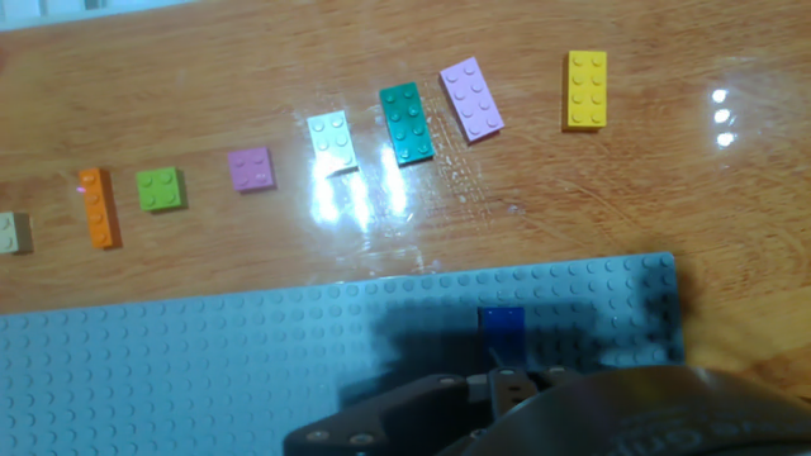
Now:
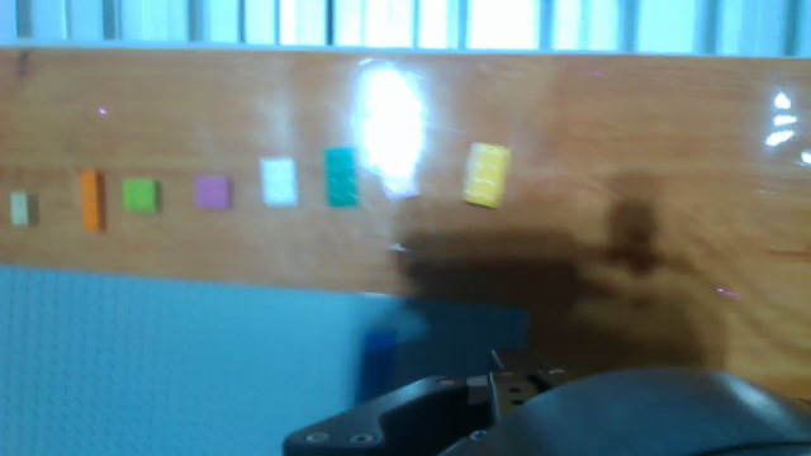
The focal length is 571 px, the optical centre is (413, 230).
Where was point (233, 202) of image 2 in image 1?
[278, 180]
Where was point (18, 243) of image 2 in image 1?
[7, 281]
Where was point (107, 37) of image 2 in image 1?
[89, 7]
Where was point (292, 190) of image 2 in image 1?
[349, 153]
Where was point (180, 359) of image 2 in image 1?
[240, 394]
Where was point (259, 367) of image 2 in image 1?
[343, 388]
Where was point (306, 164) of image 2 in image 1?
[361, 116]
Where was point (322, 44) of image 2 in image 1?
out of view
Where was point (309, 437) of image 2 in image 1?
on the gripper
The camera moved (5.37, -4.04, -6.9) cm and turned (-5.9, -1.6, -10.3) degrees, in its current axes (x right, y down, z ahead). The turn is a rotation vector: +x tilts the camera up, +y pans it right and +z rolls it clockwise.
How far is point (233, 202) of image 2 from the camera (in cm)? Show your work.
In image 1: (278, 180)
Lens distortion: small
Without the rotation = (278, 180) rotated by (5.9, 1.6, 10.3) degrees = (309, 98)
Disparity in y = 98 - 202 = -104 px
Pixels from centre = 98 - 230 = -132 px
Depth = (focal length * move down - pixels from centre * move ahead) / disparity = (571 * (-4.04) - (-132) * (-6.9)) / (-104) = (-2306.84 - 910.8) / (-104) = -3217.64 / (-104) = 30.9 cm
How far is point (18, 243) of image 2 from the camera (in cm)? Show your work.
In image 1: (7, 281)
Lens distortion: small
Without the rotation = (7, 281) rotated by (5.9, 1.6, 10.3) degrees = (32, 151)
Disparity in y = 151 - 243 = -92 px
Pixels from centre = 151 - 230 = -79 px
Depth = (focal length * move down - pixels from centre * move ahead) / disparity = (571 * (-4.04) - (-79) * (-6.9)) / (-92) = (-2306.84 - 545.1) / (-92) = -2851.94 / (-92) = 31.0 cm
